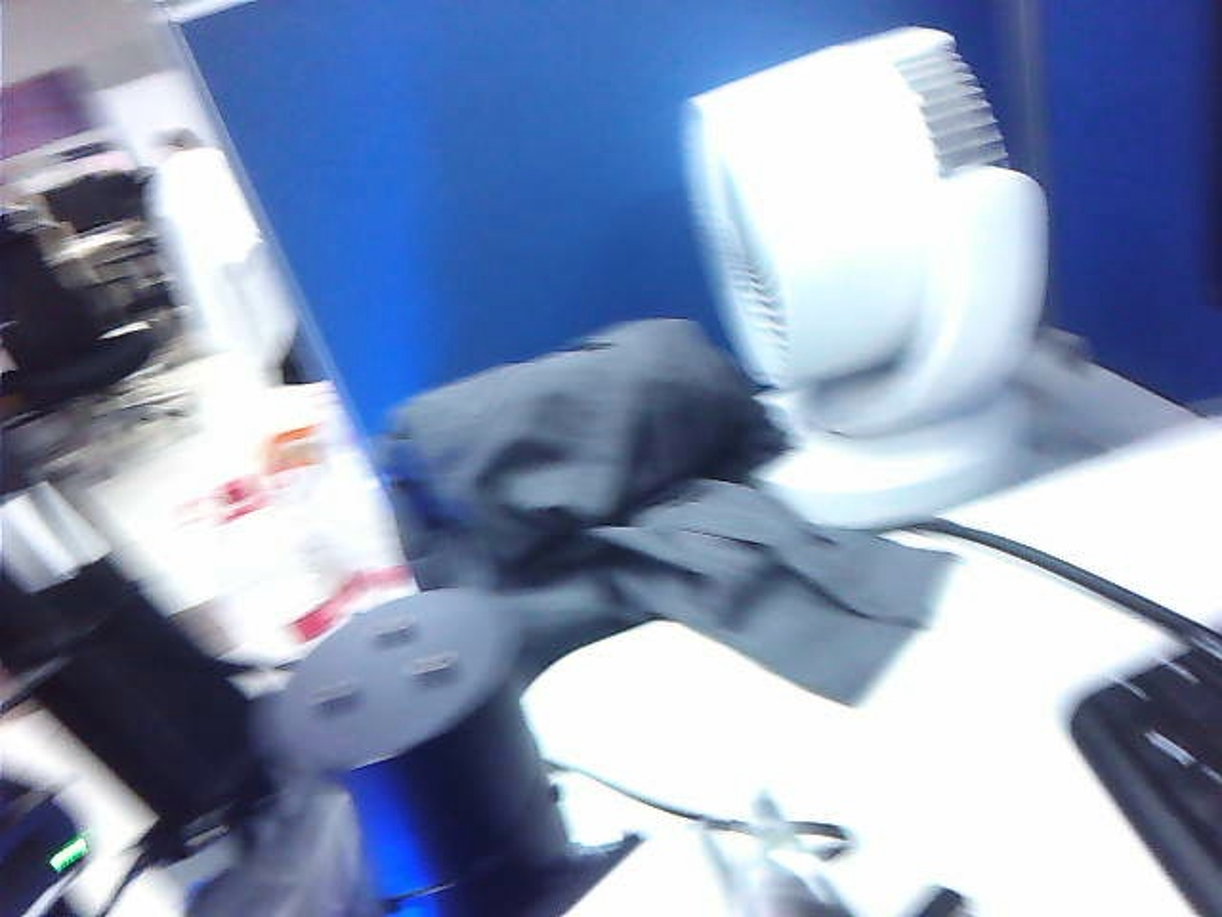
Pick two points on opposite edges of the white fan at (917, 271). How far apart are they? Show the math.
Real size ≈ 21.3 cm
Opposite edges: (724, 318), (1045, 241)
Apparent size = √((1045 - 724)² + (318 - 241)²) = 330 px
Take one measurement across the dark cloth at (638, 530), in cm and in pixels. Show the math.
Real size ≈ 25.5 cm
Opposite edges: (471, 376), (810, 688)
Apparent size = √((810 - 471)² + (688 - 376)²) = 461 px
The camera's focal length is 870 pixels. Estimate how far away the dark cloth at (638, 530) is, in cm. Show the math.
Depth = focal length · real size / apparent size = 870 · 25.5 / 461 = 48.1 cm
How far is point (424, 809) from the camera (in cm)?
18.9
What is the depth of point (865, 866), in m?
0.334
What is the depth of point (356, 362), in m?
0.663
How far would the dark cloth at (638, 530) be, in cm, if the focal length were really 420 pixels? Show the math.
Depth = focal length · real size / apparent size = 420 · 25.5 / 461 = 23.2 cm
